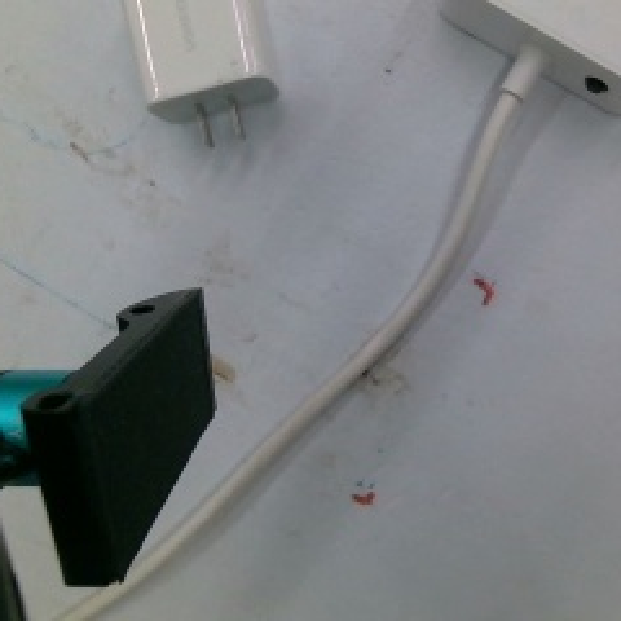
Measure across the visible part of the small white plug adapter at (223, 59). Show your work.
Physical size ≈ 4.7 cm
Opposite edges: (142, 79), (270, 49)
Size in pixels = √((270 − 142)² + (79 − 49)²) = 131 px
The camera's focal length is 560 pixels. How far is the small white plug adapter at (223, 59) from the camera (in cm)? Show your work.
Depth = focal length × physical size / size in pixels = 560 × 4.7 / 131 = 20.1 cm
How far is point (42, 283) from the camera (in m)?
0.23
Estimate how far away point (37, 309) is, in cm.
23.5
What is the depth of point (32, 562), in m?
0.24
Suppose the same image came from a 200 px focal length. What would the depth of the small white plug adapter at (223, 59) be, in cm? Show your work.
Depth = focal length × physical size / size in pixels = 200 × 4.7 / 131 = 7.2 cm
